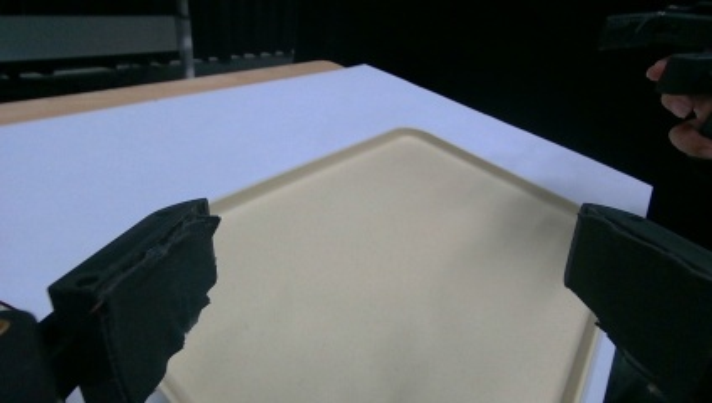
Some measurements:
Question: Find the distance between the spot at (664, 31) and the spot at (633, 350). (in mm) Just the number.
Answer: 320

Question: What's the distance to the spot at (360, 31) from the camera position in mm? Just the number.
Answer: 1253

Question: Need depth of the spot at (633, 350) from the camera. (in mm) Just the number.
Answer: 71

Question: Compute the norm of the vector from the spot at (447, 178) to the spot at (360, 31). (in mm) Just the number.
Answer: 1026

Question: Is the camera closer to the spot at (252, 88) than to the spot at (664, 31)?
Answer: no

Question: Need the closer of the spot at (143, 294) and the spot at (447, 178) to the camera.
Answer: spot at (143, 294)

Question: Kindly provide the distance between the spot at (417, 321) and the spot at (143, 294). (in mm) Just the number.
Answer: 201

